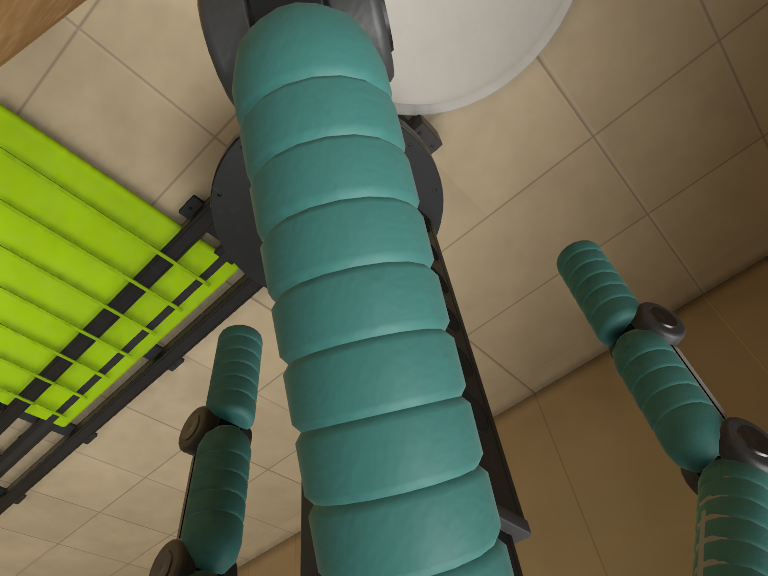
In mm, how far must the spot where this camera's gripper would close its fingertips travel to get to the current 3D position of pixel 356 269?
132

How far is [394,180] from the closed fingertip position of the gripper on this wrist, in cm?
12.7

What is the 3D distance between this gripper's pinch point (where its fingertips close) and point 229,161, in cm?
83.6

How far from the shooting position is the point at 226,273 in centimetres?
136.9

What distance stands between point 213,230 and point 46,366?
25.90 inches

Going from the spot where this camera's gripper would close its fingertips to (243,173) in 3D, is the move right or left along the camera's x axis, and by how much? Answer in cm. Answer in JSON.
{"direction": "left", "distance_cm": 24.6}

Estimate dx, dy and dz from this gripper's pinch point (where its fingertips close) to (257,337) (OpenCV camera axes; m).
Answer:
(-0.045, 0.041, 0.022)

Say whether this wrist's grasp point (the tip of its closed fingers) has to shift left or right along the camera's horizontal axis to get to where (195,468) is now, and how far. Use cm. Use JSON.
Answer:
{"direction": "left", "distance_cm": 5.4}

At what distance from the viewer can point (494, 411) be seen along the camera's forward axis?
1.90 metres

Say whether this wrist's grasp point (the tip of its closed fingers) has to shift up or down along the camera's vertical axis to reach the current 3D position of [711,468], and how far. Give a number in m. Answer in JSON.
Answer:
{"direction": "down", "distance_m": 0.065}

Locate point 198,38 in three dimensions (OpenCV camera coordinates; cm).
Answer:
(-35.3, -47.4, 104.3)

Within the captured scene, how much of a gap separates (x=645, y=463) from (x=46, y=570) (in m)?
2.37

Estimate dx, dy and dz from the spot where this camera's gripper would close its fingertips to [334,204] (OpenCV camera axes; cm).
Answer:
(-0.4, 1.6, -12.9)

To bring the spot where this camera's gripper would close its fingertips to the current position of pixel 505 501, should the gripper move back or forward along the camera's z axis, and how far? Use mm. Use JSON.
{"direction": "forward", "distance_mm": 421}

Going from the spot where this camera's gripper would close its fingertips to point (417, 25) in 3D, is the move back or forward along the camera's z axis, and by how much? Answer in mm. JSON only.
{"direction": "forward", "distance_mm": 876}

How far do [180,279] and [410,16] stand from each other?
81.2 centimetres

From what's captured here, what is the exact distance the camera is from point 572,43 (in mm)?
1122

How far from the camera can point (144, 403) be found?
1688mm

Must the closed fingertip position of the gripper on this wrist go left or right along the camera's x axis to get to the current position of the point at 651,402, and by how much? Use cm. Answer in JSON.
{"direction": "right", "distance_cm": 6.9}

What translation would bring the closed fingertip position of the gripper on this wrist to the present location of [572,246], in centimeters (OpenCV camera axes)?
(6.4, 0.9, 1.2)
